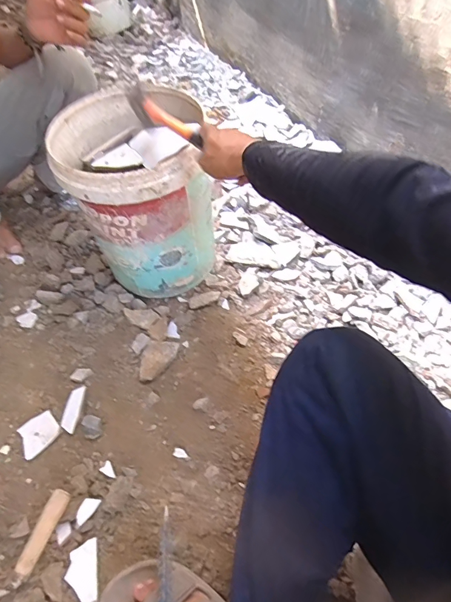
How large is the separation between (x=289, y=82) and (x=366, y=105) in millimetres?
424

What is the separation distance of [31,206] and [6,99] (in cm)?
28.6

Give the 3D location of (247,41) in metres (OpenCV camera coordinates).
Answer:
(0.085, -1.027, 1.602)

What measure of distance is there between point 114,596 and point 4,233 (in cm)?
89.3

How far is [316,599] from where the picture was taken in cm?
46.2

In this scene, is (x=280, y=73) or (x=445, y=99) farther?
(x=280, y=73)

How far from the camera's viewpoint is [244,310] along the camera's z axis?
93.5 centimetres

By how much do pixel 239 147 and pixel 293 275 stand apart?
1.730ft

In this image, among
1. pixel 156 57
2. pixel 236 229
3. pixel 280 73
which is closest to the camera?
pixel 236 229

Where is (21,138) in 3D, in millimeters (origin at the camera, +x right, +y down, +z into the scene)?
(-531, -422, 1052)

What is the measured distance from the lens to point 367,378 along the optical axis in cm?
47.7

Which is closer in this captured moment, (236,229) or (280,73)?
(236,229)

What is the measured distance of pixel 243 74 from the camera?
1704 mm

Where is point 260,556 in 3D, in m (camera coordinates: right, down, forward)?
(0.042, 0.305, 0.484)

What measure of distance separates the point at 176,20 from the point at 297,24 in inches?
45.56

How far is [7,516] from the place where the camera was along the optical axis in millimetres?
671

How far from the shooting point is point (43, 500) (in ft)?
2.256

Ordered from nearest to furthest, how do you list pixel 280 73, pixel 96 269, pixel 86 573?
pixel 86 573
pixel 96 269
pixel 280 73

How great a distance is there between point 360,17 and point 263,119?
0.514 m

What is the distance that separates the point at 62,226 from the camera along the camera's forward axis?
1.111m

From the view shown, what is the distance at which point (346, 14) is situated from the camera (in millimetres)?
1064

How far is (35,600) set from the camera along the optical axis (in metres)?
0.588

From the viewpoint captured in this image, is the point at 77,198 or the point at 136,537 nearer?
the point at 136,537
